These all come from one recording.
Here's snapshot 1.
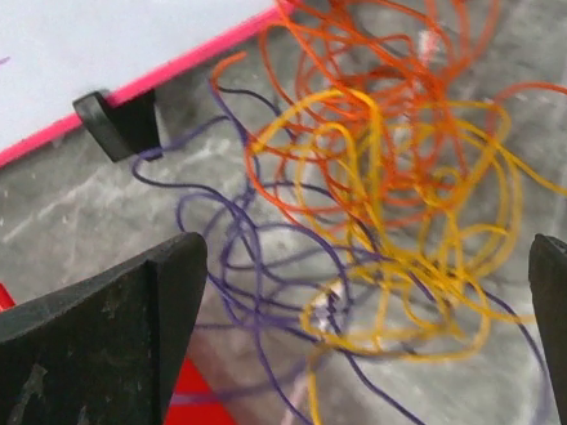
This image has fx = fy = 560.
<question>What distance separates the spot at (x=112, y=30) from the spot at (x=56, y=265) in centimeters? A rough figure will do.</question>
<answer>15 cm</answer>
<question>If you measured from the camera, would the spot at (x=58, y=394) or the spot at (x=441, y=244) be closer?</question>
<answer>the spot at (x=58, y=394)</answer>
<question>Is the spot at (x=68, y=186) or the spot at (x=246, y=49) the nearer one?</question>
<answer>the spot at (x=246, y=49)</answer>
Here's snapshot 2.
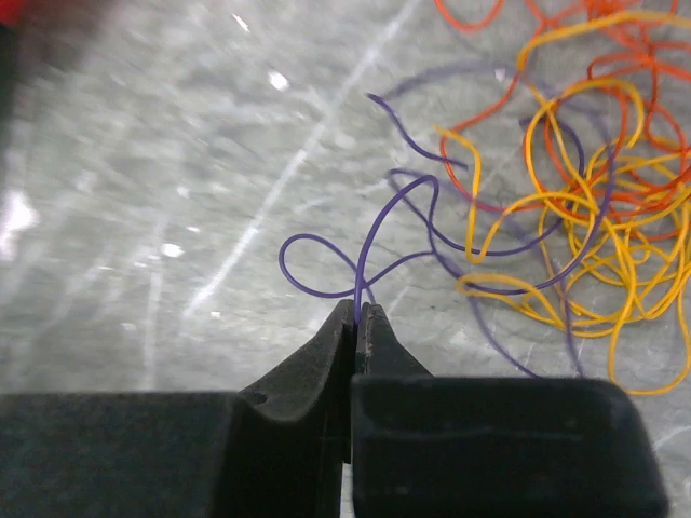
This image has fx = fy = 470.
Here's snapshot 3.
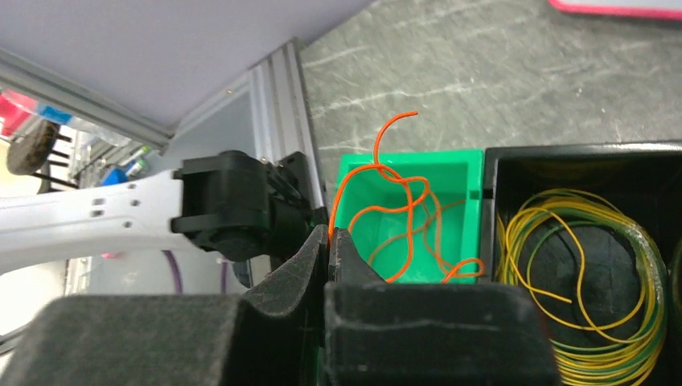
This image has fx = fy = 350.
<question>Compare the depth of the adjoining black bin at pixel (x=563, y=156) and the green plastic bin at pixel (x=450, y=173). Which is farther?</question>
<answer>the green plastic bin</answer>
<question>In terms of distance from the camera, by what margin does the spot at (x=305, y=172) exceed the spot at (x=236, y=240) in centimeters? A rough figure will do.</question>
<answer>14 cm</answer>
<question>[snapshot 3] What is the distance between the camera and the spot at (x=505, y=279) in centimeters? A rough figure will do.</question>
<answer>26 cm</answer>
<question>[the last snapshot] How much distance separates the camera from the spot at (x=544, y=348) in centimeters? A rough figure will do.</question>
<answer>3 cm</answer>
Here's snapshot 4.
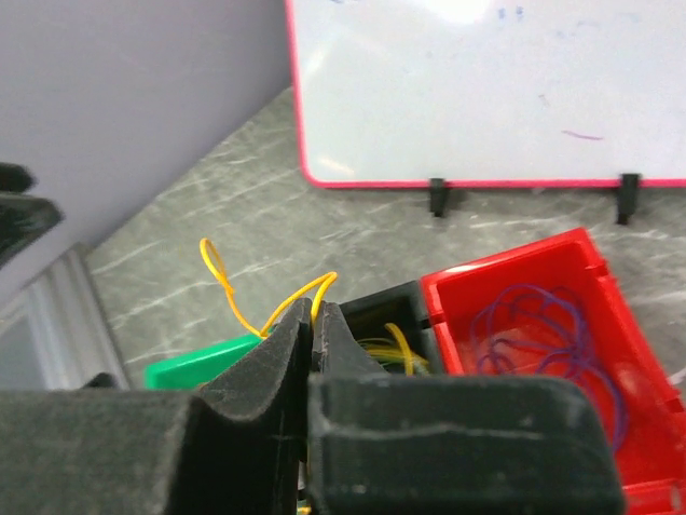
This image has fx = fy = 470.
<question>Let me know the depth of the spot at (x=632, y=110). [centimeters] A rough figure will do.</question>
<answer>35 cm</answer>
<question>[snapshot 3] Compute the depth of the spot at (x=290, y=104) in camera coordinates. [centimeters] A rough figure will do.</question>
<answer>48 cm</answer>
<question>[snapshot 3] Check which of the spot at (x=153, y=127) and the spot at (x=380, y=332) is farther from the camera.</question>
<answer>the spot at (x=153, y=127)</answer>
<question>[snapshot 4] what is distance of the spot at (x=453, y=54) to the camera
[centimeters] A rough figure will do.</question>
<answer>40 cm</answer>
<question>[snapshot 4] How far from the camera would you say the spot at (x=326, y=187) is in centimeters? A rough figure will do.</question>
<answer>49 cm</answer>
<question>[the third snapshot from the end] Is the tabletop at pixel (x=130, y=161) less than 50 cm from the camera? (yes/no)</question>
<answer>yes</answer>
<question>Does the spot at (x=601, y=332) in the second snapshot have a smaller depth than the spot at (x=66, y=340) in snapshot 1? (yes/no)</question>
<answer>no</answer>
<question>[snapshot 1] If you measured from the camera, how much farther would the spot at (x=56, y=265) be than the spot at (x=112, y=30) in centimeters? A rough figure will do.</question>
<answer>9 cm</answer>
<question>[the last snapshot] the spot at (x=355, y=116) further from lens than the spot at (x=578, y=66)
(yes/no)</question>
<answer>yes</answer>
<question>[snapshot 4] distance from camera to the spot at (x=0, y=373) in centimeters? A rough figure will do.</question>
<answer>56 cm</answer>
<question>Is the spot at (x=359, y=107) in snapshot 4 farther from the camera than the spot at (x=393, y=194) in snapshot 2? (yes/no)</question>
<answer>yes</answer>
